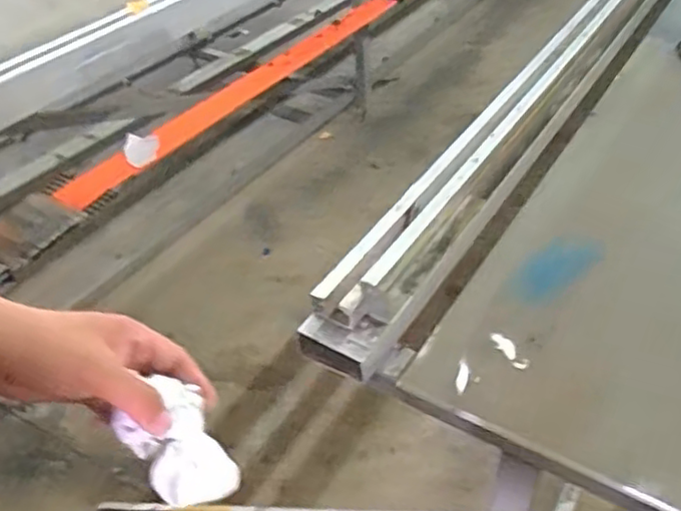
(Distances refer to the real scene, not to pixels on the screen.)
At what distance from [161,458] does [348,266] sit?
287mm

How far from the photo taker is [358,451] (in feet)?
4.83

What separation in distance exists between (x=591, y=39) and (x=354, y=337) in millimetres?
777

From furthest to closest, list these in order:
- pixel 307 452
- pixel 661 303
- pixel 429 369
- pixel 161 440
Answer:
1. pixel 307 452
2. pixel 661 303
3. pixel 429 369
4. pixel 161 440

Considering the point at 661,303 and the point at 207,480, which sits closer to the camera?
the point at 207,480

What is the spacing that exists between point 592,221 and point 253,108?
83.46 inches

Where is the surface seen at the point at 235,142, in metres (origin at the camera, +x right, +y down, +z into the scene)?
(-0.384, -0.419, 2.522)

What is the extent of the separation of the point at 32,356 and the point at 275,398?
1.21 metres

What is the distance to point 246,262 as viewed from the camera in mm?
2048

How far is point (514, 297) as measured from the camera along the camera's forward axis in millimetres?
698

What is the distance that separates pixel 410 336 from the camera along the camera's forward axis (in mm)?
719

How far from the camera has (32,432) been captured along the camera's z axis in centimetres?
161.2

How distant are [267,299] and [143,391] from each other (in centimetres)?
142.1

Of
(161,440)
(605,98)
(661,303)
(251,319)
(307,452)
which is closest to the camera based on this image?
(161,440)

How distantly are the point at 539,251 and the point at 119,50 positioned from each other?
2.895 feet

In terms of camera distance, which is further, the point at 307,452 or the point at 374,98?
the point at 374,98

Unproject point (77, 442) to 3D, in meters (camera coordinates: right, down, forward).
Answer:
(-0.608, 0.436, 1.597)

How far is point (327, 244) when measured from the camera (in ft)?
7.08

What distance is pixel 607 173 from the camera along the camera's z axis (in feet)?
2.84

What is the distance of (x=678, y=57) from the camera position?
3.629 ft

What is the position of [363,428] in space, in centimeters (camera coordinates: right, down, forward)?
(5.3, 39.8, 151.1)

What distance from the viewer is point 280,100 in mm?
2684

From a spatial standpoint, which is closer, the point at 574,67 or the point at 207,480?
the point at 207,480
